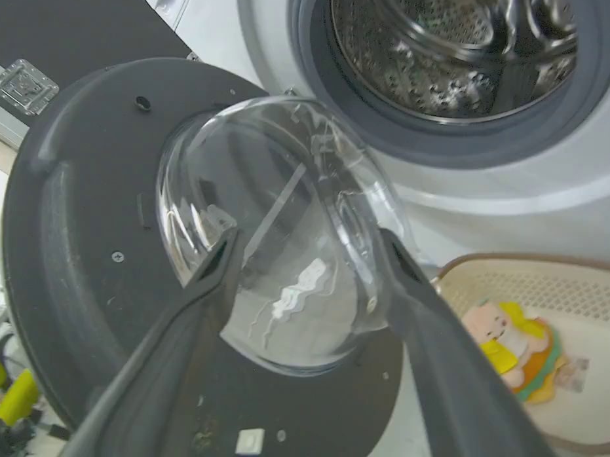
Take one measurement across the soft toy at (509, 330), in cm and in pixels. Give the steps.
Real size ≈ 16.2 cm
Opposite edges: (486, 300), (552, 386)
Size in the image = √((552 - 486)² + (386 - 300)²) = 108 px
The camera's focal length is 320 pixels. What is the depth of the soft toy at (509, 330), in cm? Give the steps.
Distance from the camera = focal length × real size / size in the image = 320 × 16.2 / 108 = 48.0 cm
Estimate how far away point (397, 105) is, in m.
0.51
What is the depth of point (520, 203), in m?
0.44
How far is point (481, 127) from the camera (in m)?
0.42
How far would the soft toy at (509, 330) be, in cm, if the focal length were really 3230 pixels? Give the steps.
Distance from the camera = focal length × real size / size in the image = 3230 × 16.2 / 108 = 484.5 cm
